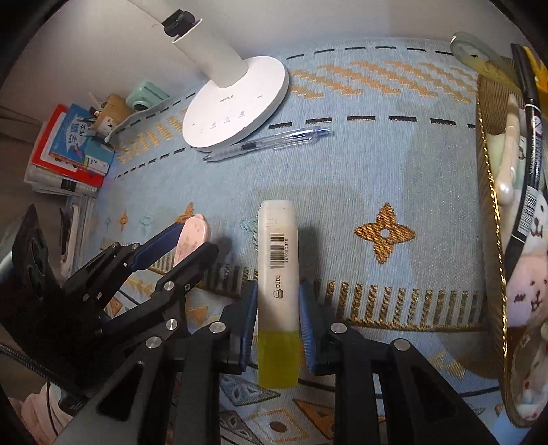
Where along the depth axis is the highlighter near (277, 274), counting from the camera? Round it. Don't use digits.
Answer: twelve centimetres
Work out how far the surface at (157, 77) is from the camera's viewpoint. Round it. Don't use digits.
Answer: twenty-eight centimetres
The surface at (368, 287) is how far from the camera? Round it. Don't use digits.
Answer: fourteen centimetres
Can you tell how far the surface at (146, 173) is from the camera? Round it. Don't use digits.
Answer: thirty-two centimetres
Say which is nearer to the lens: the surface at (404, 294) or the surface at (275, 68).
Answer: the surface at (404, 294)
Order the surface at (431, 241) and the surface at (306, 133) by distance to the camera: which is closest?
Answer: the surface at (431, 241)
